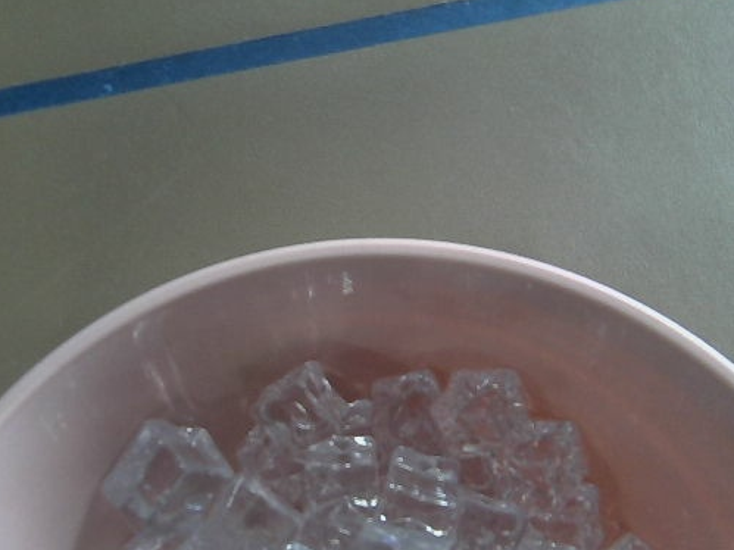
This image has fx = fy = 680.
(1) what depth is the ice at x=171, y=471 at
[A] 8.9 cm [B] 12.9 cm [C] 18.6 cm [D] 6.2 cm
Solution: [C] 18.6 cm
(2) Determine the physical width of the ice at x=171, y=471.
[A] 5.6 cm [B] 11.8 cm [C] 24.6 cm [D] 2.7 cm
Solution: [D] 2.7 cm
